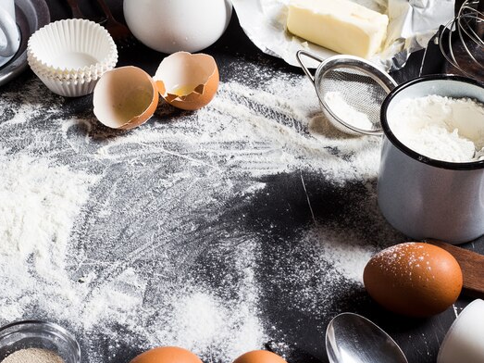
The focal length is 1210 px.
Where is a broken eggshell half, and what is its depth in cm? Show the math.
Pixel: (187, 80)
Edge pixels: (155, 80), (217, 80)
Apparent size = 217 - 155 = 62 px
Physical size ≈ 4.3 cm
Distance = focal length * physical size / apparent size = 1210 * 4.3 / 62 = 83.9 cm
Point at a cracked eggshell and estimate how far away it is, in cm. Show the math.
Pixel: (125, 97)
Edge pixels: (96, 116), (153, 80)
Apparent size = sqrt((153 - 96)^2 + (116 - 80)^2) = 67 px
Physical size ≈ 4.5 cm
Distance = focal length * physical size / apparent size = 1210 * 4.5 / 67 = 81.3 cm
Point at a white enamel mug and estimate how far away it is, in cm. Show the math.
Pixel: (429, 179)
Edge pixels: (422, 77), (437, 238)
Apparent size = sqrt((437 - 422)^2 + (238 - 77)^2) = 162 px
Physical size ≈ 9.7 cm
Distance = focal length * physical size / apparent size = 1210 * 9.7 / 162 = 72.5 cm
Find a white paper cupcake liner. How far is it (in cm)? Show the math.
Pixel: (71, 50)
Edge pixels: (27, 51), (117, 50)
Apparent size = sqrt((117 - 27)^2 + (51 - 50)^2) = 90 px
Physical size ≈ 6.2 cm
Distance = focal length * physical size / apparent size = 1210 * 6.2 / 90 = 83.4 cm
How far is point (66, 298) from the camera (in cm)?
71.5
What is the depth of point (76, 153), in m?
0.794
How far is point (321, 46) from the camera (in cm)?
86.6
